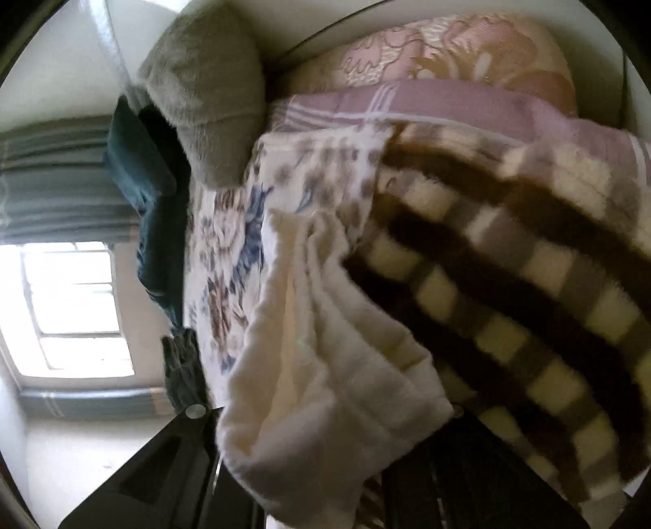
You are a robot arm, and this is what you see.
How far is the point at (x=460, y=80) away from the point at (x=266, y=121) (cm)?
25.2cm
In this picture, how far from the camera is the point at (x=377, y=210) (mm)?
104mm
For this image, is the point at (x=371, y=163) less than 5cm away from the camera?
no
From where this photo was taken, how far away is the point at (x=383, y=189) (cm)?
10.3cm
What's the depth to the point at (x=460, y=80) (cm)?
7.6cm
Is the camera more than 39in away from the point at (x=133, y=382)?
yes
